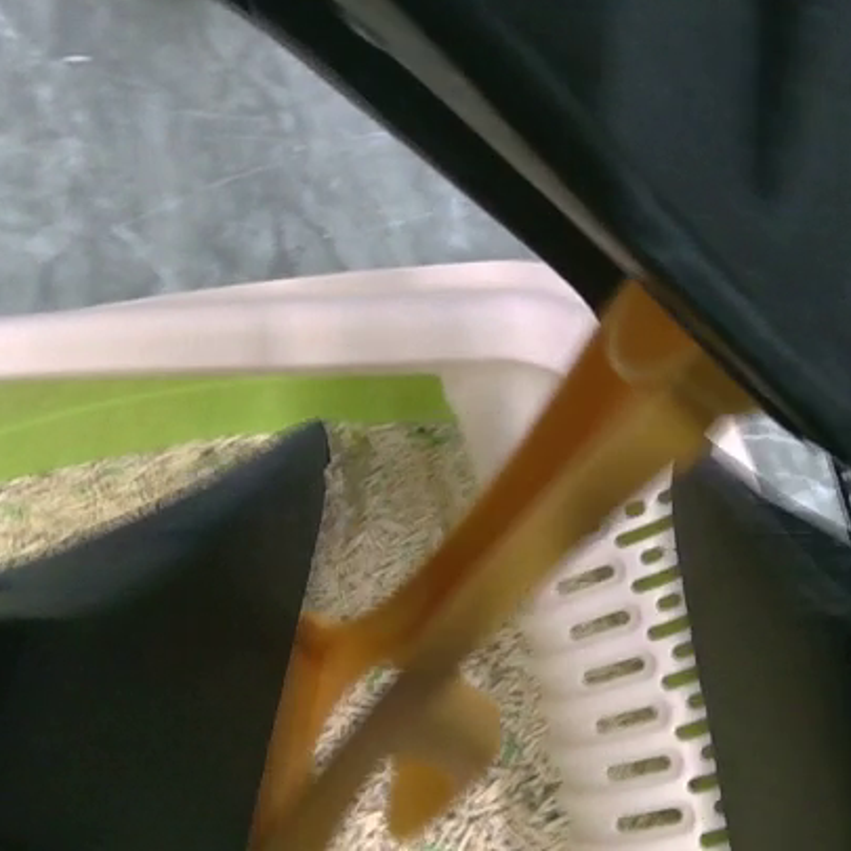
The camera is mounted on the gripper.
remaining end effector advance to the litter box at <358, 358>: 5 centimetres
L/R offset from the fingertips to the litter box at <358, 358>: left: 4 centimetres
